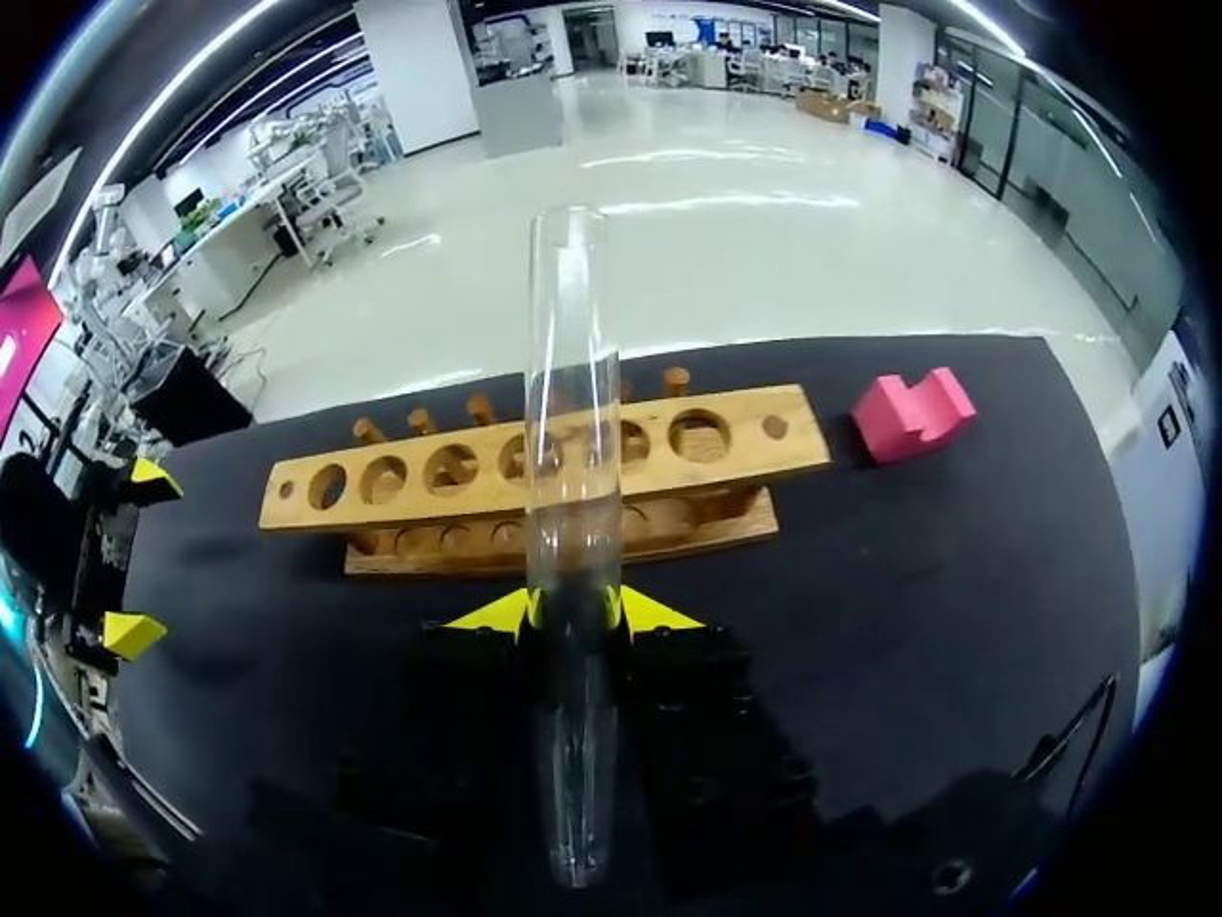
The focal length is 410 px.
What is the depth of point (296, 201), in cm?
206.5
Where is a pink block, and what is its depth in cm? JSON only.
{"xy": [905, 421], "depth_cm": 17.6}
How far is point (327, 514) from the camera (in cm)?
13.7
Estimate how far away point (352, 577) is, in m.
0.204
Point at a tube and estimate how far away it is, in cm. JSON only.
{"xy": [575, 543], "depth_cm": 10.2}
